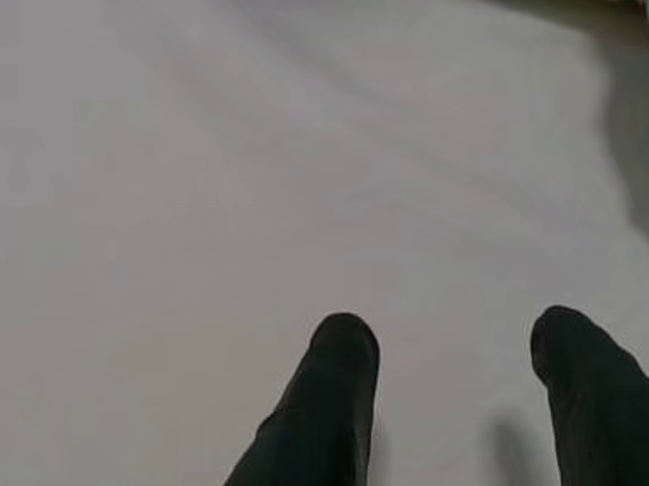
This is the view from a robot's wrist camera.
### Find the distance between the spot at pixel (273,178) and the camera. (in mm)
Looking through the camera, the spot at pixel (273,178) is about 242 mm away.

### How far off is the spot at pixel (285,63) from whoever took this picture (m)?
From the viewpoint of this photo, the spot at pixel (285,63) is 0.278 m away.

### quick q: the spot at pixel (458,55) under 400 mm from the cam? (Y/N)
Y

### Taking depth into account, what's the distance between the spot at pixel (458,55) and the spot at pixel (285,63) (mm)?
From the spot at pixel (458,55) to the spot at pixel (285,63) it is 69 mm.

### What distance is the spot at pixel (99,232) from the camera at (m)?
Measured from the camera, the spot at pixel (99,232) is 0.241 m away.

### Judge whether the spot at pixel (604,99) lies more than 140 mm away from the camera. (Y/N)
Y

